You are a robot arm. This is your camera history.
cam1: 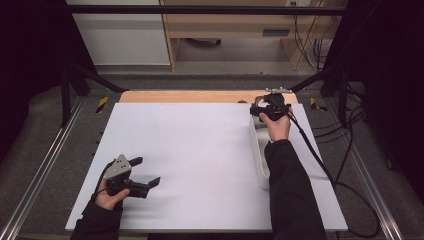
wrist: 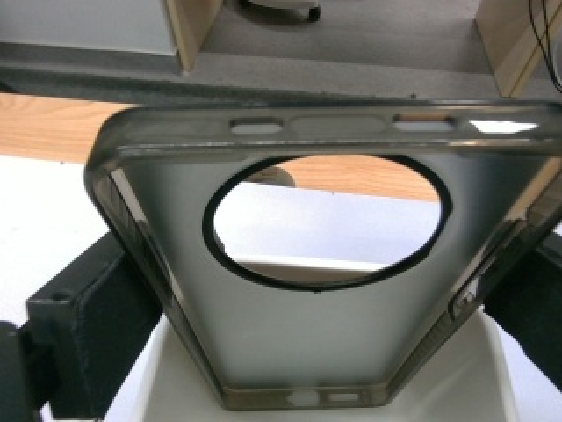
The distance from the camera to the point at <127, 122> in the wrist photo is 53 mm.
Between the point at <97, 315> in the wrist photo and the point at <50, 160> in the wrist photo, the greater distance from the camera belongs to the point at <50, 160> in the wrist photo.
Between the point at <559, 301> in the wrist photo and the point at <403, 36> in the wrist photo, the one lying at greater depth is the point at <403, 36> in the wrist photo.
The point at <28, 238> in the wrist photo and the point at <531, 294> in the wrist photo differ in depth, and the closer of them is the point at <531, 294> in the wrist photo.
